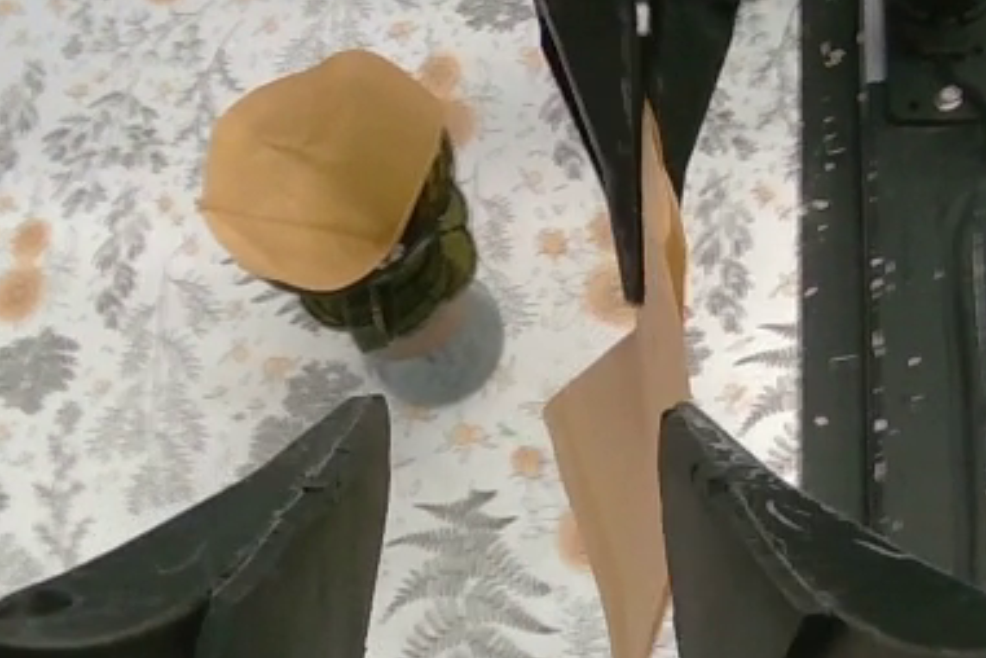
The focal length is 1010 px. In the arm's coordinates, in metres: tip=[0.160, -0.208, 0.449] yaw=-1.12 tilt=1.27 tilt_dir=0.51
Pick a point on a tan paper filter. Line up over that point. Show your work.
Tan paper filter: pixel (606, 415)
Where the gripper would land: (656, 644)
Offset right in the picture ≈ 0.004 m
Offset up in the picture ≈ 0.035 m
Picture right, in the arm's axes = (cos(yaw), sin(yaw)) = (cos(-1.12), sin(-1.12)) = (0.436, -0.900)
Picture up, in the arm's axes = (-sin(yaw), cos(yaw)) = (0.900, 0.436)
Move = offset right × picture right + offset up × picture up = 0.004 × (0.436, -0.900) + 0.035 × (0.900, 0.436) = (0.033, 0.012) m
Target = tip + move = (0.160, -0.208) + (0.033, 0.012) = (0.193, -0.196) m
Distance to move = √(0.033² + 0.012²) = 0.035 m
Lined up to begin with (within 0.02 m)? 0.035 ≥ 0.02, so no
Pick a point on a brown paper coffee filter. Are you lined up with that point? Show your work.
Brown paper coffee filter: pixel (317, 156)
Where the gripper would land: (656, 644)
Offset right in the picture ≈ -0.142 m
Offset up in the picture ≈ 0.202 m
Picture right, in the arm's axes = (cos(yaw), sin(yaw)) = (cos(-1.12), sin(-1.12)) = (0.436, -0.900)
Picture up, in the arm's axes = (-sin(yaw), cos(yaw)) = (0.900, 0.436)
Move = offset right × picture right + offset up × picture up = -0.142 × (0.436, -0.900) + 0.202 × (0.900, 0.436) = (0.120, 0.216) m
Target = tip + move = (0.160, -0.208) + (0.120, 0.216) = (0.280, 0.008) m
Distance to move = √(0.120² + 0.216²) = 0.247 m
Lined up (within 0.02 m)? 0.247 ≥ 0.02, so no
